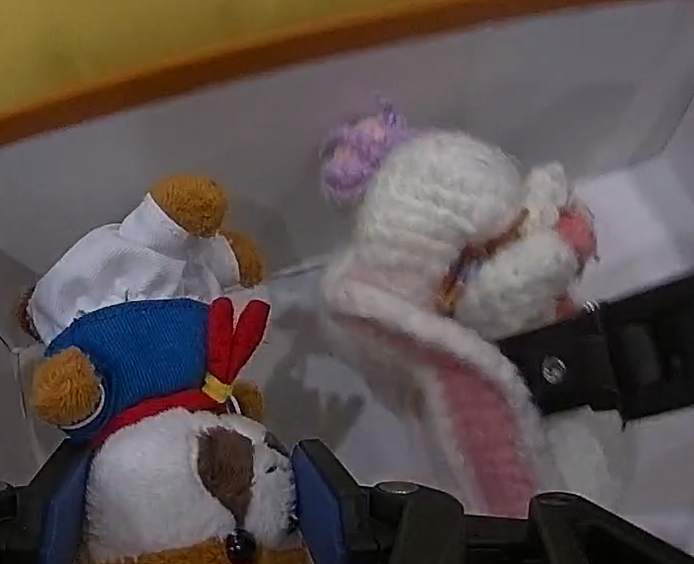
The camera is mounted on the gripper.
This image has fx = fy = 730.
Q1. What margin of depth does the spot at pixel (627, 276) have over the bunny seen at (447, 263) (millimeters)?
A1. 105

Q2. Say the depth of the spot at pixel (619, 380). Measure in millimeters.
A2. 158

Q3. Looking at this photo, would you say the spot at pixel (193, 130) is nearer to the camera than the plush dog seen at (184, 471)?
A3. nope

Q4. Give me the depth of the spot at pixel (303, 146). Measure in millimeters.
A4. 210

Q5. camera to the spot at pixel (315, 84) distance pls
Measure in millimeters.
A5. 193

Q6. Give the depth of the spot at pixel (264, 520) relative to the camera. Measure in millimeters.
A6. 122

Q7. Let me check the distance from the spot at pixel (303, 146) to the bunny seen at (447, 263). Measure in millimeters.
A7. 60

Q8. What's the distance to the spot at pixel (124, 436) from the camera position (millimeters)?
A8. 122

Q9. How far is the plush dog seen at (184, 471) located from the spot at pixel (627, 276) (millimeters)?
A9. 221

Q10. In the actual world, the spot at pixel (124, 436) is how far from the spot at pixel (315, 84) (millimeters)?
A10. 112

